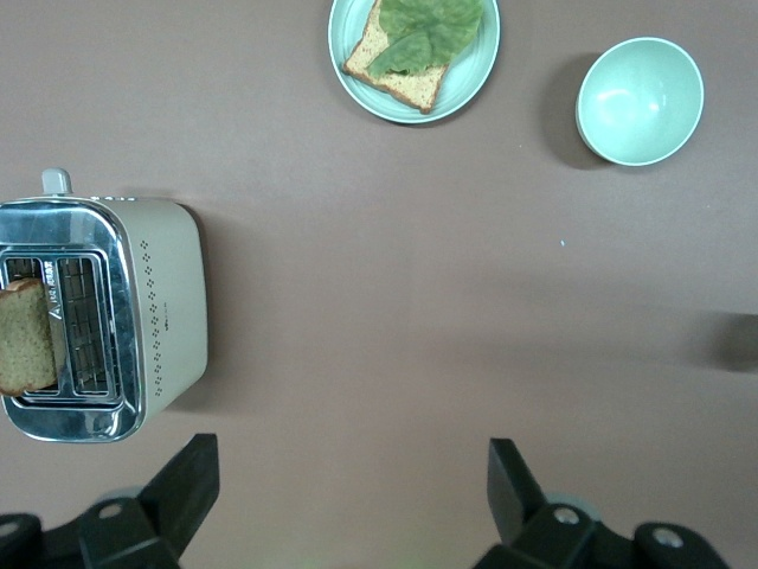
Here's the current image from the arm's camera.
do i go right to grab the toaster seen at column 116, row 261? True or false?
False
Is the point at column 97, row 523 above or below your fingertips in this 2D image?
Below
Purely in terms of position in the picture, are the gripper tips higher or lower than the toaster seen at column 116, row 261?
Lower
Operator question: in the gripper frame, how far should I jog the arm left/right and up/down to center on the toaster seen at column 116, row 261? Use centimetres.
Left by 24.5 centimetres, up by 6.5 centimetres
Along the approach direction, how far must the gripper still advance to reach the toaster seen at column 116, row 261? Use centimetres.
27.8 centimetres
